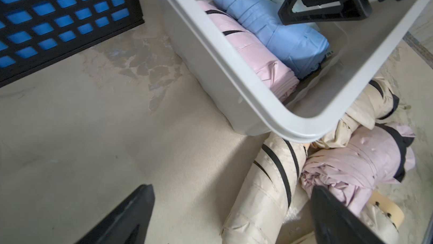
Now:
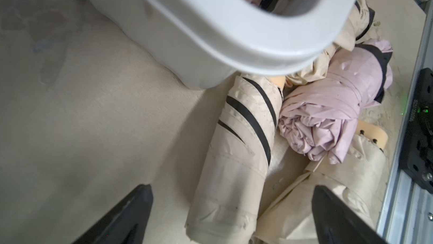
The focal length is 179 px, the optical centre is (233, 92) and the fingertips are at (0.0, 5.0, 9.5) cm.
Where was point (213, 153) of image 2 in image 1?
[248, 183]
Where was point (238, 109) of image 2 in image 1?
[270, 156]
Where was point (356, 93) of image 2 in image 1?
[372, 166]
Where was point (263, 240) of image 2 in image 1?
out of view
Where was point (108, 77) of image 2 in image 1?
[185, 113]
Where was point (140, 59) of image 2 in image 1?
[206, 104]
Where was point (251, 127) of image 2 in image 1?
[278, 172]
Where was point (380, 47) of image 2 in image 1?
[400, 131]
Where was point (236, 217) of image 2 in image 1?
[259, 236]
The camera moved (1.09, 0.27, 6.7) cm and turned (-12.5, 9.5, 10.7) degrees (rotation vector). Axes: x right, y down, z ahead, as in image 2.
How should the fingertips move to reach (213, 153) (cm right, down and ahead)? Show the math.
Match in image 1: (248, 183)
Lens distortion: small
Without the rotation = (248, 183) rotated by (12.5, -9.5, -10.7) degrees = (230, 137)
Disparity in x = 230 - 213 = 17 px
Pixels from centre = 230 - 233 = -3 px
Depth = (focal length * move right - pixels from centre * move ahead) / disparity = (179 * 1.09 - (-3) * 6.7) / 17 = (195.11 - (-20.1)) / 17 = 215.21 / 17 = 12.7 cm
Right of the camera: about -1.4 cm
Down from the camera: about 4.1 cm
From the fingertips = (right, down, depth) - fingertips = (-1.4, 4.1, 12.7) - (0.0, 5.0, 9.5) = (-1.4, -0.9, 3.2) cm
Between the fingers? no
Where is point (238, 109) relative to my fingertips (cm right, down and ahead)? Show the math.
Match in image 1: (270, 156)
Lens distortion: small
Without the rotation = (270, 156) rotated by (12.5, -9.5, -10.7) degrees = (246, 109)
Disparity in x = 246 - 238 = 8 px, too small to triangulate
Depth by eye: about 14.5 cm
Right of the camera = (x - centre x) * depth / focal length = (238 - 233) * 14.5 / 179 = 0.4 cm
Down from the camera = (y - centre y) * depth / focal length = (109 - 92) * 14.5 / 179 = 1.4 cm
From the fingertips = (right, down, depth) - fingertips = (0.4, 1.4, 14.5) - (0.0, 5.0, 9.5) = (0.4, -3.6, 5.0) cm
Between the fingers? no
